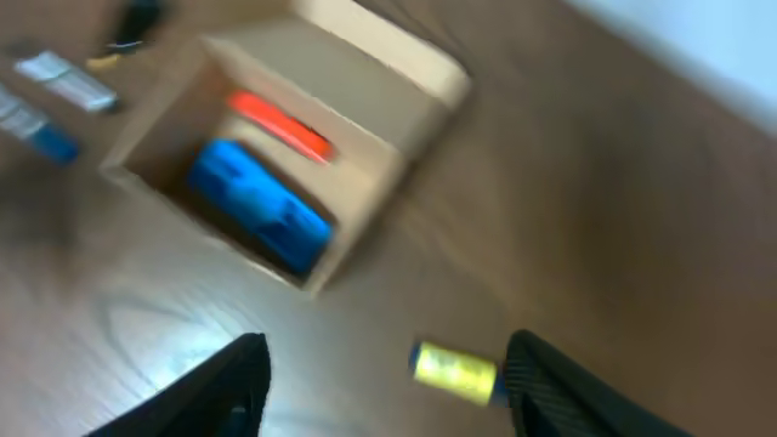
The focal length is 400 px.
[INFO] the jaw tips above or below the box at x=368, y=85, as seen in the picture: below
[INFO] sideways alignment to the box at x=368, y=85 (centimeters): 1.8 to the left
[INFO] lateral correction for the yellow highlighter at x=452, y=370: right
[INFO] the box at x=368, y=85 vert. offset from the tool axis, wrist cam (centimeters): 3.0 up
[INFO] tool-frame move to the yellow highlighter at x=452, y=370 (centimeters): 6.3 to the right, 21.8 down and 20.9 forward
